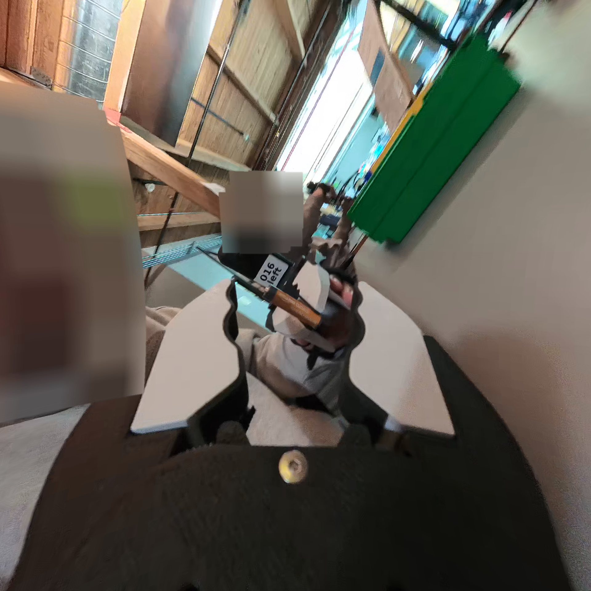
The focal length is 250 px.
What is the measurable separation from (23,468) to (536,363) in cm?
35.5

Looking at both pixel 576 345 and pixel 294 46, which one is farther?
pixel 294 46

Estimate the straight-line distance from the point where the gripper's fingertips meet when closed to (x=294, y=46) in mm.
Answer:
6573

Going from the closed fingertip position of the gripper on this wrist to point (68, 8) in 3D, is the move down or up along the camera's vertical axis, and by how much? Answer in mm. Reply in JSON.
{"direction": "up", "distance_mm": 1656}

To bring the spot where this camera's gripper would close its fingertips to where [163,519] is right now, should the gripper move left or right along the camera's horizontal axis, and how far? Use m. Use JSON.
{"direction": "left", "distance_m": 0.023}

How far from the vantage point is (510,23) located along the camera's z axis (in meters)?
0.674

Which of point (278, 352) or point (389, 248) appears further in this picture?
point (389, 248)

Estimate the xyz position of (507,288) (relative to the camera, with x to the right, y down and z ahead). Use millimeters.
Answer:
(141, -5, 165)

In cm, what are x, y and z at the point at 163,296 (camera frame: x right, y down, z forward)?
(-234.8, 2.5, 441.3)

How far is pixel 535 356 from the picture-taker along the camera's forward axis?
124 mm

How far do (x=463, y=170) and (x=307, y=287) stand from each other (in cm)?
34.4

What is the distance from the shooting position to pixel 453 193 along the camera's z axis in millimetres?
350

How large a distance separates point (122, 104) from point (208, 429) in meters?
3.018

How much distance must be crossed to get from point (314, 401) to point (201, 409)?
1.192 ft

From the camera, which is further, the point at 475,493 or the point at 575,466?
the point at 575,466

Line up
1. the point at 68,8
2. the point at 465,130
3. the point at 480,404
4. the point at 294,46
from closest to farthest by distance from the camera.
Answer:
the point at 480,404, the point at 465,130, the point at 68,8, the point at 294,46

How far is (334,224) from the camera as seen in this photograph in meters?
2.602

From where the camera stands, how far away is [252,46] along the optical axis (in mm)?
3907

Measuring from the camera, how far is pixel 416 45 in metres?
3.863

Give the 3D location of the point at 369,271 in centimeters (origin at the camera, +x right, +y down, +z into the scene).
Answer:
(15.6, -5.2, 52.3)

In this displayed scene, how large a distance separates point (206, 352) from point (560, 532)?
0.438 ft

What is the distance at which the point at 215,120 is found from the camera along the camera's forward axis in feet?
13.547

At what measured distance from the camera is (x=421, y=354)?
84 millimetres

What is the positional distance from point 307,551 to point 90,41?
2.505 meters

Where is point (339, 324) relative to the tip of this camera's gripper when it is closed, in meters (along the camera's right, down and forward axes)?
(0.046, 0.037, 0.108)

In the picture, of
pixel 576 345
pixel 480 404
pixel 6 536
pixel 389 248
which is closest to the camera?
pixel 480 404

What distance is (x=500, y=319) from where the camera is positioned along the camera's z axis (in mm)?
156
